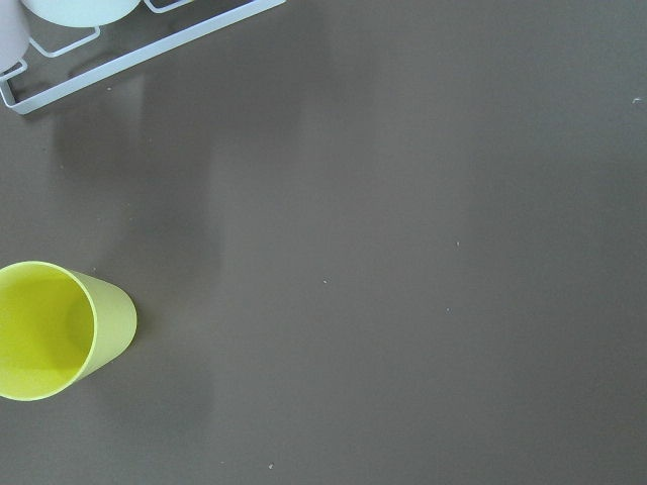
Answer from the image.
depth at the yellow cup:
12.2 in
